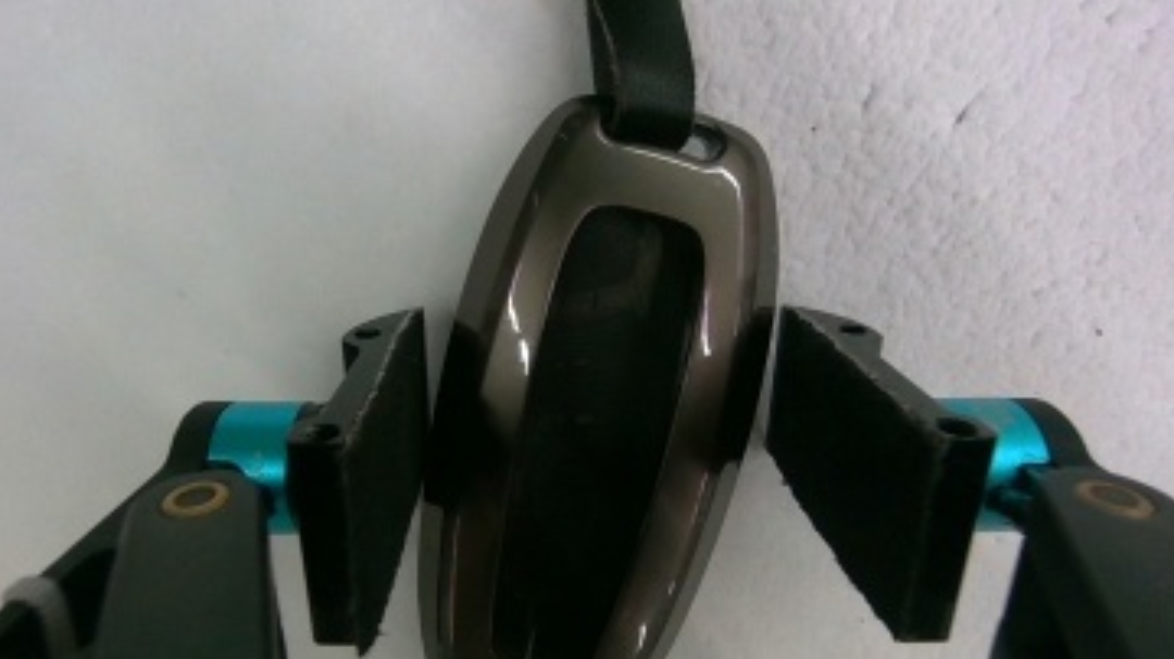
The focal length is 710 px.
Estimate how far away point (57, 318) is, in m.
0.111
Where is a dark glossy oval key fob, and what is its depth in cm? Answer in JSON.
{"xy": [595, 419], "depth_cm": 8.2}
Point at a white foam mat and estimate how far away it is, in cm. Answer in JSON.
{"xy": [83, 141], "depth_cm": 10.8}
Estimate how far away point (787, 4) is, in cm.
10.1
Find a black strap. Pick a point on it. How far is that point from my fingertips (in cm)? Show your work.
Where the fingertips would meet: at (583, 376), depth ≈ 11.2 cm
Black strap: at (637, 34), depth ≈ 7.8 cm
Forward = object depth − fingertip depth = 7.8 − 11.2 = -3.4 cm
Right of the fingertips ≈ 0.3 cm
Down from the fingertips ≈ -4.0 cm
Distance = √(forward² + right² + down²) = √((-3.4)² + 0.3² + (-4.0)²) = 5.3 cm
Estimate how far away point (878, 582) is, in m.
0.071
